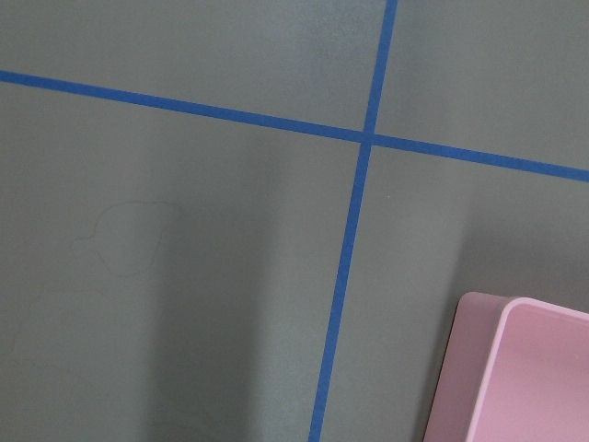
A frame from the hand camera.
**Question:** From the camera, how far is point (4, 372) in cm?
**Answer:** 38.5 cm

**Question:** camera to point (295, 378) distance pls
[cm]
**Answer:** 37.7 cm

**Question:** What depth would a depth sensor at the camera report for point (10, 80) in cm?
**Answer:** 39.2 cm

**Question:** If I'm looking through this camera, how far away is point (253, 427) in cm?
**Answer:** 37.7 cm

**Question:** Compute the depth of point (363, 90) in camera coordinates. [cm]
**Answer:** 38.3 cm

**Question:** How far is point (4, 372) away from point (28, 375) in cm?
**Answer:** 2.3 cm

